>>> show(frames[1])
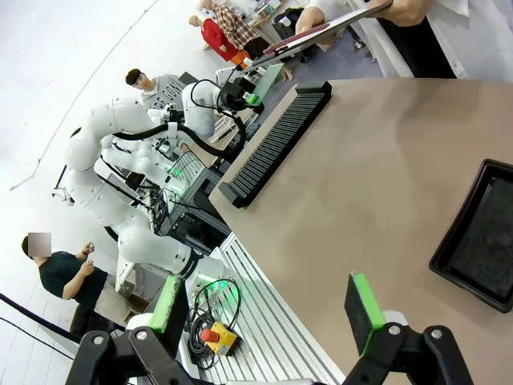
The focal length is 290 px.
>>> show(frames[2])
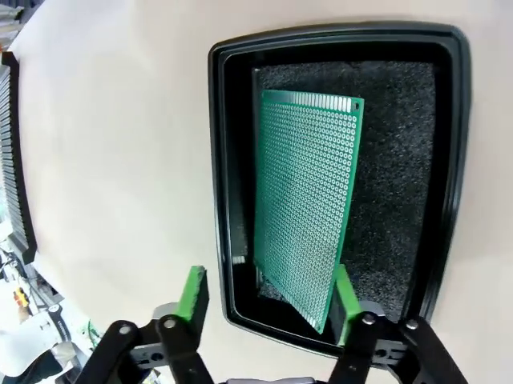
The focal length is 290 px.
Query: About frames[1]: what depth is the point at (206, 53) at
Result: Roughly 4.67 metres.
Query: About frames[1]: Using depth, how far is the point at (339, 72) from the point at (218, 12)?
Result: It's about 1.90 metres.
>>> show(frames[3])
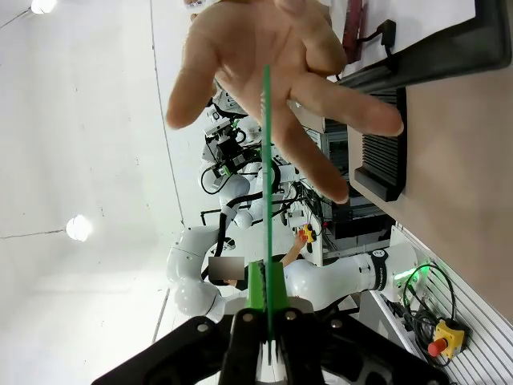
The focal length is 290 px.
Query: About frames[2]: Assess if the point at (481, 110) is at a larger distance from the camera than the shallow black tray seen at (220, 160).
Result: no
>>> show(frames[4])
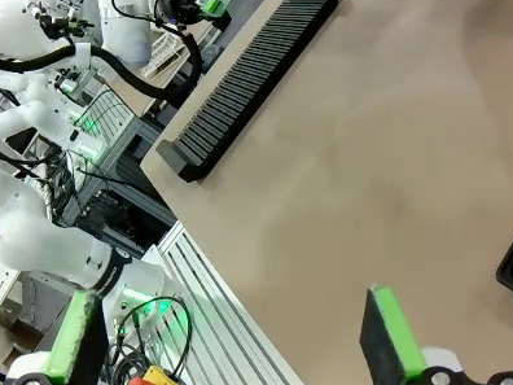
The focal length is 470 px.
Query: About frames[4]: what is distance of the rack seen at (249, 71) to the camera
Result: Approximately 0.91 metres.
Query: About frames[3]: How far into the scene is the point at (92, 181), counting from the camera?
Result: The camera is 4.74 metres from the point at (92, 181).
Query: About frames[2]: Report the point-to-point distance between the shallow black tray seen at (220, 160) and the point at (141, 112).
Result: Looks like 0.11 metres.
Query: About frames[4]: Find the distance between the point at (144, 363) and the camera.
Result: Somewhere near 0.92 metres.
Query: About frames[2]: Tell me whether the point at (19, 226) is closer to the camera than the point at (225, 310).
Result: no
